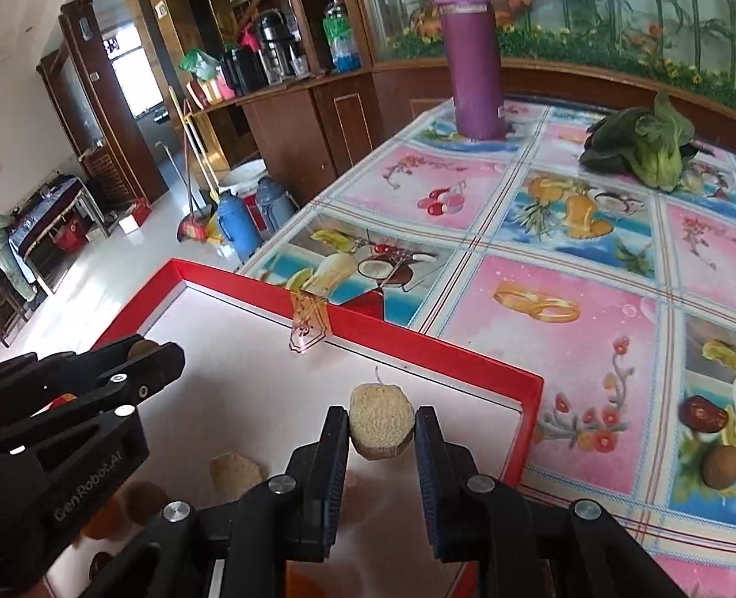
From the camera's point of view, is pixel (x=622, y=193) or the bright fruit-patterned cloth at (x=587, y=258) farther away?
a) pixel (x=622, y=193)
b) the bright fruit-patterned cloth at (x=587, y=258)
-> a
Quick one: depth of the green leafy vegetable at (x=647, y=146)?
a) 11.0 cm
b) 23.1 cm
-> b
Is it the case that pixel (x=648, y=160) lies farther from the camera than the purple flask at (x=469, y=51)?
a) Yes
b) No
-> b
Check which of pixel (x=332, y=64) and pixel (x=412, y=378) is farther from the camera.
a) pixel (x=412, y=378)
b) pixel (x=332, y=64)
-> b
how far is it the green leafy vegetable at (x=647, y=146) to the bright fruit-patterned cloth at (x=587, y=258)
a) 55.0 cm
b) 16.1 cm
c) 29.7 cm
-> b
